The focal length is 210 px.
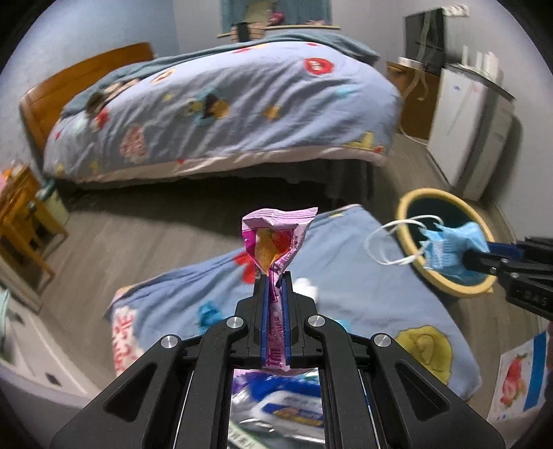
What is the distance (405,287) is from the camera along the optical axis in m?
0.277

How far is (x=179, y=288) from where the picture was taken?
0.986 feet

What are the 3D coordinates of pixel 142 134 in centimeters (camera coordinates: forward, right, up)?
(57.3, -45.7, 32.3)

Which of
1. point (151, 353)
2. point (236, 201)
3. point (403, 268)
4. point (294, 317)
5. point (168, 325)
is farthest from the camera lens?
point (236, 201)

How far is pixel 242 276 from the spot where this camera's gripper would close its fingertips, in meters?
0.195

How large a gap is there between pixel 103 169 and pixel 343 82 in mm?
976

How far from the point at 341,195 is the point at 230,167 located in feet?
1.051

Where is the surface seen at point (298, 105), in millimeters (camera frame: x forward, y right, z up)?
(422, 51, 278)

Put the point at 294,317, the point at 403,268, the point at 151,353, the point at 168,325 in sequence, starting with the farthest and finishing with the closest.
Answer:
the point at 403,268 → the point at 168,325 → the point at 294,317 → the point at 151,353

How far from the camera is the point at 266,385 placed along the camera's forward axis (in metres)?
0.198

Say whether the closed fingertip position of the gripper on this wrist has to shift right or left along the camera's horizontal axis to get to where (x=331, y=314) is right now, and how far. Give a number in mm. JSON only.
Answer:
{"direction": "right", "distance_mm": 76}

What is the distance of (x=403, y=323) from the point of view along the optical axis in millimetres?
243

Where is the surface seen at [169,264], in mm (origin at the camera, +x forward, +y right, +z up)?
(624, -348, -118)

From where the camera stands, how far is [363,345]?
0.207 ft

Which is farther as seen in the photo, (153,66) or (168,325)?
(153,66)

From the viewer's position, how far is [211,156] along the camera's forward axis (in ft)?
1.816

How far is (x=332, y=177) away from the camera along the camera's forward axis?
55.0 centimetres

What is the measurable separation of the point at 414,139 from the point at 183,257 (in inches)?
59.50

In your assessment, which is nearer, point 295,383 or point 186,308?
point 295,383

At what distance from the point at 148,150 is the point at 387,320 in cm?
79.4

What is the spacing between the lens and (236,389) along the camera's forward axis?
7.50 inches

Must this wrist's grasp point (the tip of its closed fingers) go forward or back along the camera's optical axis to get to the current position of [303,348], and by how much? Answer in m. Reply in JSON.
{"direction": "back", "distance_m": 0.066}

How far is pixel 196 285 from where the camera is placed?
30.5cm

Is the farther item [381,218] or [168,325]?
[381,218]

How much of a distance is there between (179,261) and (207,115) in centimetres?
45.3

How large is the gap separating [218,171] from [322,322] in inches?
22.38

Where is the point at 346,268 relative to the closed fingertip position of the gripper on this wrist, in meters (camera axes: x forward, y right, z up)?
(0.186, 0.110, -0.027)
